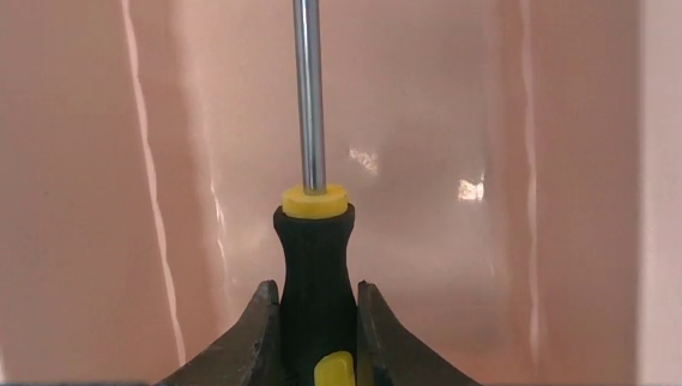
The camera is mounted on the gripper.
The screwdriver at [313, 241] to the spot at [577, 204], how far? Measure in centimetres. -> 10.5
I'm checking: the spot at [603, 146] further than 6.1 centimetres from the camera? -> yes
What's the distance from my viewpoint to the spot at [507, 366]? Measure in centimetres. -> 27.6
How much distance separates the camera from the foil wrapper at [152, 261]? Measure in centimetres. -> no foil wrapper visible
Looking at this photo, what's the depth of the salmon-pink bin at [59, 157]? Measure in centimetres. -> 20.4
